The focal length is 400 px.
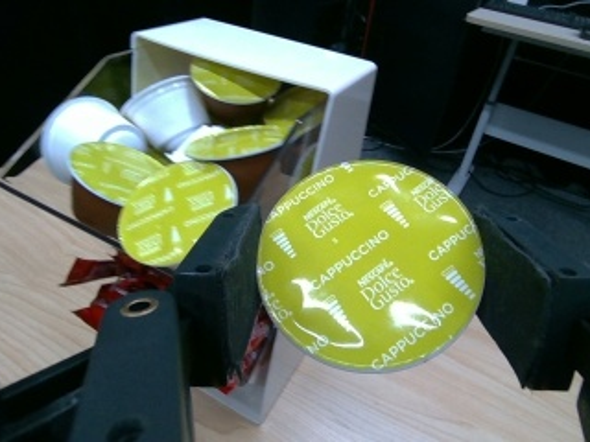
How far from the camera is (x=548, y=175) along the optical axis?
6.186ft

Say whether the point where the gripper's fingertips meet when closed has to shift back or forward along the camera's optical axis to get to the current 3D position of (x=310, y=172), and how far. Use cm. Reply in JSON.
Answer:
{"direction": "forward", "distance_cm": 11.3}

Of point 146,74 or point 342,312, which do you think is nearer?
point 342,312

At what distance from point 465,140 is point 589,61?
579 millimetres

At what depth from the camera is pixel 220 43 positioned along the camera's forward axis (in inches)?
9.85

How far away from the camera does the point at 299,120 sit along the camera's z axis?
0.645 feet

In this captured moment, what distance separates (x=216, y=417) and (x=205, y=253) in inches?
11.45

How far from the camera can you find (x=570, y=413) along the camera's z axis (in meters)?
0.334

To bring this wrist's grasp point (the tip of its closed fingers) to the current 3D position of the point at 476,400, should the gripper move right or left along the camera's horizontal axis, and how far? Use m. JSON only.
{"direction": "right", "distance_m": 0.142}

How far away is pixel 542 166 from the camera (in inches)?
75.39

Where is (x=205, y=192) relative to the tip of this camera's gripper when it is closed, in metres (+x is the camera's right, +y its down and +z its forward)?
(-0.057, -0.019, 0.066)

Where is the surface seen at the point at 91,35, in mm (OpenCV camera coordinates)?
(-648, -594, 1338)

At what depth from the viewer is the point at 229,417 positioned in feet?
1.060

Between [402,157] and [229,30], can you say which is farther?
[402,157]

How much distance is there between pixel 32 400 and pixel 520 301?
3.31 inches

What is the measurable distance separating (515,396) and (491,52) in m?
1.652

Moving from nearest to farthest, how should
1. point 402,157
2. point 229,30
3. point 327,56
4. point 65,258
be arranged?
point 327,56 < point 229,30 < point 65,258 < point 402,157

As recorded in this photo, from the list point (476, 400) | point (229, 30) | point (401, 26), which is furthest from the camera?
point (401, 26)

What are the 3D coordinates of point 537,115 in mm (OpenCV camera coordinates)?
(979, -429, 1528)

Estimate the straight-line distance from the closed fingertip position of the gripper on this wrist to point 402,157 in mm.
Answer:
1859

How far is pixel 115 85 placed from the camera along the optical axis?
247 millimetres

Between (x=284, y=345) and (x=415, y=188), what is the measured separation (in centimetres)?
23.8

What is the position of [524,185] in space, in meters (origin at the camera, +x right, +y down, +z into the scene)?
(1.091, -0.171, 1.809)

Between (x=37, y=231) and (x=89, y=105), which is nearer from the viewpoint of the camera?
(x=89, y=105)

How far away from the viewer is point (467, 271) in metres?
0.076

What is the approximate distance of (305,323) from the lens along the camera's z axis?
0.254ft
